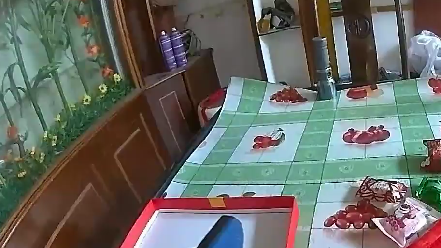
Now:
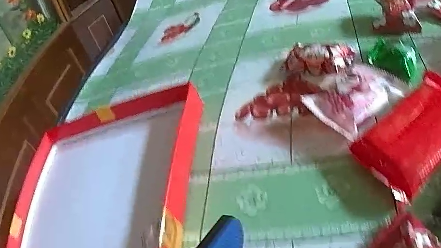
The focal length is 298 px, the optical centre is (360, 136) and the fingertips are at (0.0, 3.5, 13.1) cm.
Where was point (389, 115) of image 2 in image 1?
[426, 233]
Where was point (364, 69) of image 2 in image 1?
[413, 201]
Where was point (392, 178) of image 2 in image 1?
out of view
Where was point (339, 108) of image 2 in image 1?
[395, 227]
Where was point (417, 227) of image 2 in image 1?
out of view
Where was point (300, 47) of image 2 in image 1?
[370, 180]
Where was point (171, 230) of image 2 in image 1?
out of view
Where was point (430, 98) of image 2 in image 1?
out of view
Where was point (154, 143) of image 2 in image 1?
[262, 232]
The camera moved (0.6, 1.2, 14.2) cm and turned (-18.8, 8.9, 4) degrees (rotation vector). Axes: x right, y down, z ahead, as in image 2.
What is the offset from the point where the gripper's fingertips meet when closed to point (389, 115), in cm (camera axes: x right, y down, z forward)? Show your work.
Match in image 1: (426, 233)
Lens distortion: too large to triangulate
Estimated depth ≈ 21.3 cm
Right of the camera = (x - centre x) * depth / focal length = (389 - 360) * 21.3 / 298 = 2.1 cm
Down from the camera = (y - centre y) * depth / focal length = (115 - 136) * 21.3 / 298 = -1.5 cm
Offset = (right, down, depth) - fingertips = (2.1, -1.5, 21.3) - (0.0, 3.5, 13.1) = (2.1, -5.0, 8.2) cm
Is that point where the fingertips would close? no
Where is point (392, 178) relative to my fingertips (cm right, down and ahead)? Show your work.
Match in image 1: out of view, so can't triangulate
Estimated depth ≈ 19.2 cm
Right of the camera = (x - centre x) * depth / focal length = (392 - 360) * 19.2 / 298 = 2.1 cm
Down from the camera = (y - centre y) * depth / focal length = (178 - 136) * 19.2 / 298 = 2.7 cm
Offset = (right, down, depth) - fingertips = (2.1, 2.7, 19.2) - (0.0, 3.5, 13.1) = (2.1, -0.8, 6.1) cm
Is that point where the fingertips would close? no
